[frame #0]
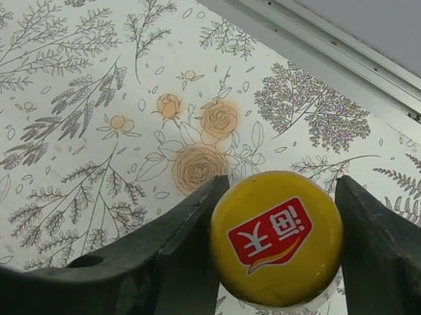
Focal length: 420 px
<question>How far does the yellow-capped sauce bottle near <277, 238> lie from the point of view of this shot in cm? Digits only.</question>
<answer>10.9</answer>
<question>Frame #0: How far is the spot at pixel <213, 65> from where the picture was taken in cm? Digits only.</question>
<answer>32.9</answer>
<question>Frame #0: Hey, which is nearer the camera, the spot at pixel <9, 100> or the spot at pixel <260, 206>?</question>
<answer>spot at pixel <260, 206></answer>
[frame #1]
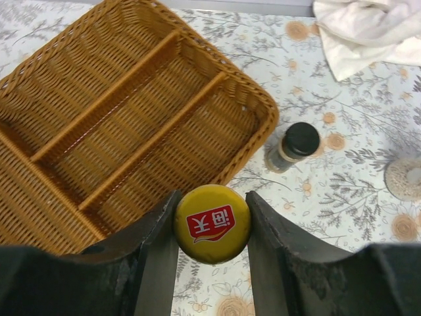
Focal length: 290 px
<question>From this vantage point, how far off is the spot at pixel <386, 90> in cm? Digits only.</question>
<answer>46.7</answer>
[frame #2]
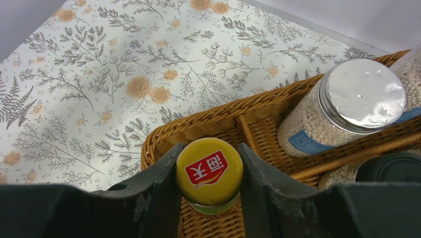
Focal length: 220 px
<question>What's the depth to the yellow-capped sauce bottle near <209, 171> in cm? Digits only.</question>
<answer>10.0</answer>
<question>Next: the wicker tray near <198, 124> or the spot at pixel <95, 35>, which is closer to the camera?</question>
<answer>wicker tray near <198, 124></answer>
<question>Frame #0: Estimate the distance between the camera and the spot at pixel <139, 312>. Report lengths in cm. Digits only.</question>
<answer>6.7</answer>
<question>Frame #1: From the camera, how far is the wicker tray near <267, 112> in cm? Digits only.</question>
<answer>37.8</answer>
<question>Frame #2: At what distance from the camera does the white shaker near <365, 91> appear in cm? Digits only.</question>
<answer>15.5</answer>
